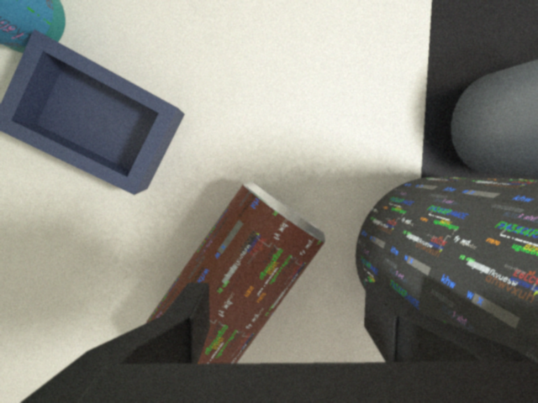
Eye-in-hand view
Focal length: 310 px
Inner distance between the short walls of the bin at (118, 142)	3 in
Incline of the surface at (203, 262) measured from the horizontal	56 degrees
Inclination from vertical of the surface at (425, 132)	88 degrees
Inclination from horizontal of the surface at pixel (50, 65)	90 degrees
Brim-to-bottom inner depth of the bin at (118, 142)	1 in
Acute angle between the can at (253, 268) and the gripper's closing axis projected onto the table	54 degrees
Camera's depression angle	78 degrees
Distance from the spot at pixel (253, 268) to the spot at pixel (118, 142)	5 in
